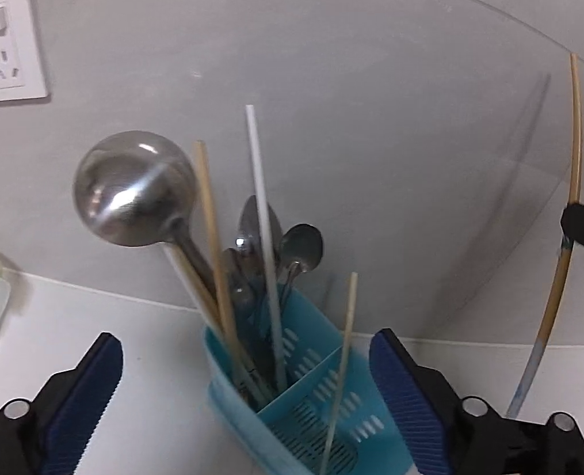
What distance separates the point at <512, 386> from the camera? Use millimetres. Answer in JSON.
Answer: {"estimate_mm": 363}
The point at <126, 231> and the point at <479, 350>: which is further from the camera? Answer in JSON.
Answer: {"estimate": "point at <479, 350>"}
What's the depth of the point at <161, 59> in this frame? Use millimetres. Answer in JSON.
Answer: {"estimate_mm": 179}
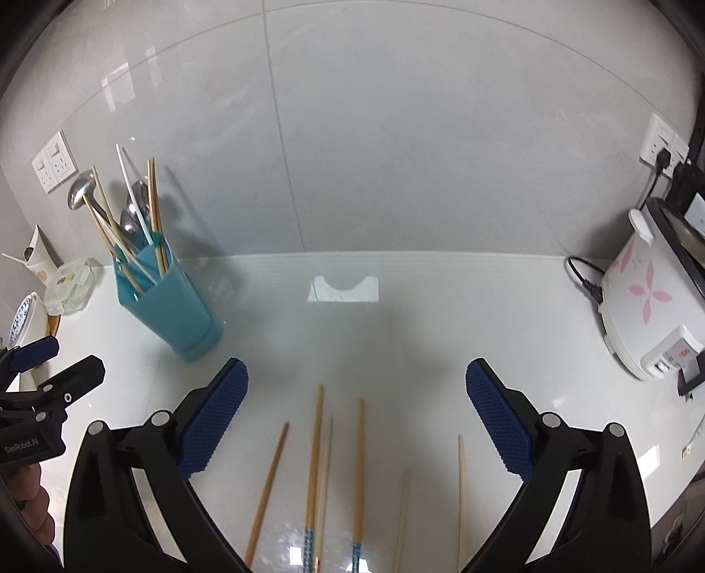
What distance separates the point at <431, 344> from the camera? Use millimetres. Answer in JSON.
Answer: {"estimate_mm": 314}
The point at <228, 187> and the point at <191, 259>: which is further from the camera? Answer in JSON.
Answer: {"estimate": "point at <191, 259>"}
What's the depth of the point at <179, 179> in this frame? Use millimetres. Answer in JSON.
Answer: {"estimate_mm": 290}
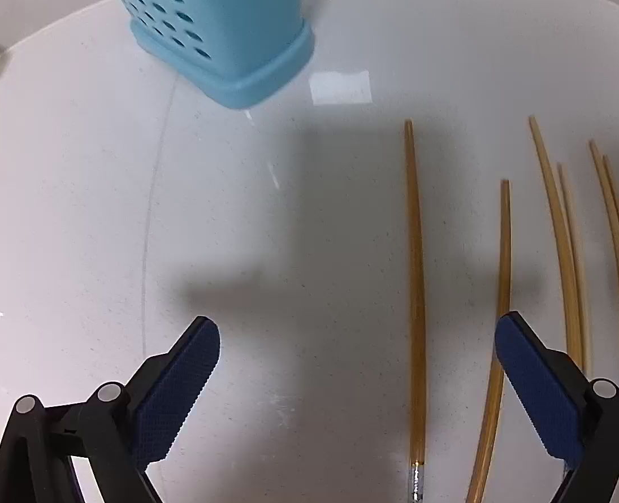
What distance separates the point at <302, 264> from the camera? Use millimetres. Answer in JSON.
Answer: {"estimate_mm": 177}
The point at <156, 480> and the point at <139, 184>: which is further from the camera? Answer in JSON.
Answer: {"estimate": "point at <139, 184>"}
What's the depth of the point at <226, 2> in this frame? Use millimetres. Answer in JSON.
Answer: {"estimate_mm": 126}
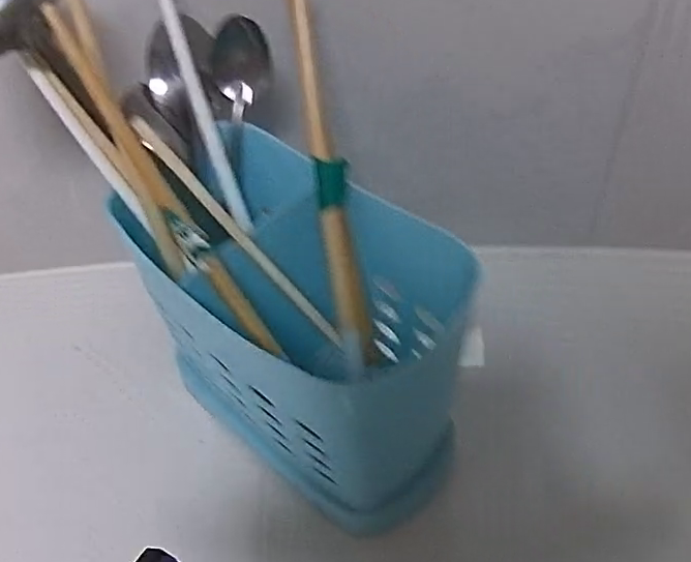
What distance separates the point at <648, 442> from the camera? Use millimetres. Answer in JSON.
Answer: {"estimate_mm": 308}
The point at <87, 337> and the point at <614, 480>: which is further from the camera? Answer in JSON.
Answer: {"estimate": "point at <87, 337>"}
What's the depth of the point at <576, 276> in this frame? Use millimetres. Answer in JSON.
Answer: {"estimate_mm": 391}
